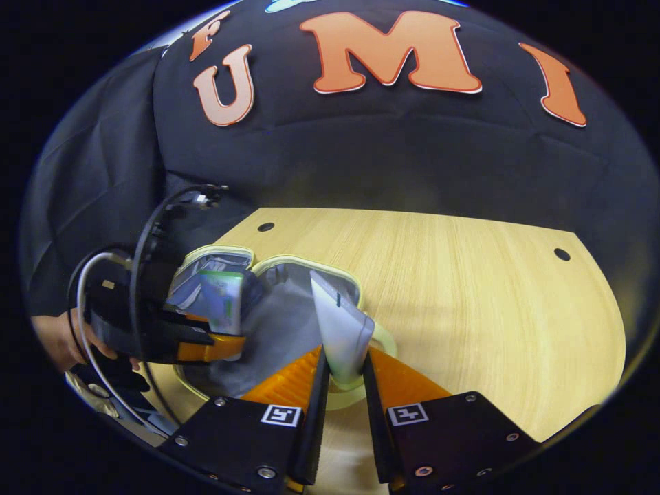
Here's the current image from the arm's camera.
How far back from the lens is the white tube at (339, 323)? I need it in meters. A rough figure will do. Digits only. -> 0.10
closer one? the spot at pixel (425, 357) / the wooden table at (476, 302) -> spot at pixel (425, 357)
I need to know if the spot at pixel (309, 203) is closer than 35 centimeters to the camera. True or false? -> False
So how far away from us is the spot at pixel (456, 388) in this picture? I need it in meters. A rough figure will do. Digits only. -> 0.20
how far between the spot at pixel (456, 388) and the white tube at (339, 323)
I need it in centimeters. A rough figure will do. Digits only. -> 26
